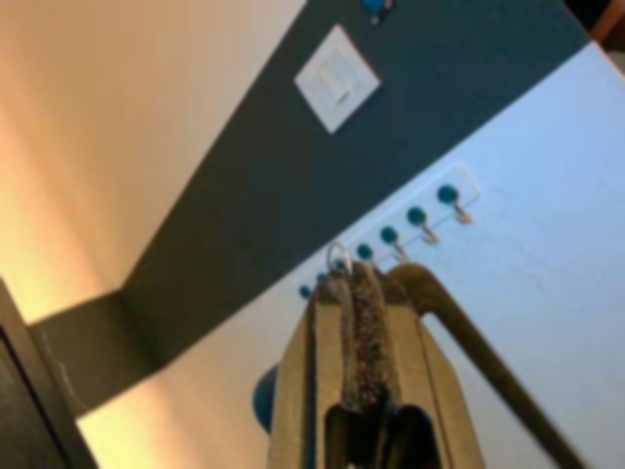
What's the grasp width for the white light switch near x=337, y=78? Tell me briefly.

Side to side, the width of the white light switch near x=337, y=78 is about 7.5cm.

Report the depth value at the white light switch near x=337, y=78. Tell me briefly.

From the lens, the white light switch near x=337, y=78 is about 39.9cm away.

